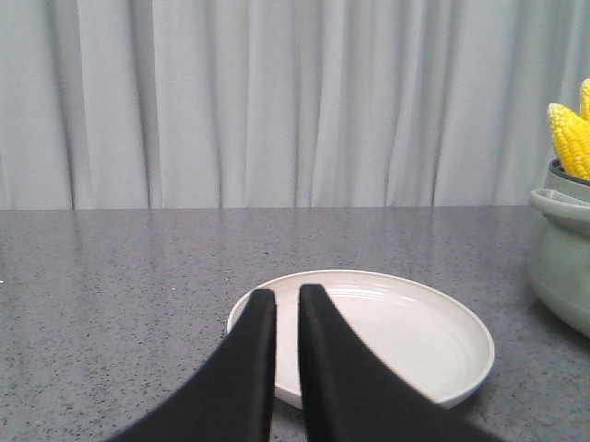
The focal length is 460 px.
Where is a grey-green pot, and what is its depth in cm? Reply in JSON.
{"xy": [560, 252], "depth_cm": 38.2}
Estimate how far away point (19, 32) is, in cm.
69.7
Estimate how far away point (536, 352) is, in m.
0.37
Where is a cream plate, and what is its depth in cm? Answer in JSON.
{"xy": [427, 336], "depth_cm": 37.6}
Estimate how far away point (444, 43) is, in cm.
76.1
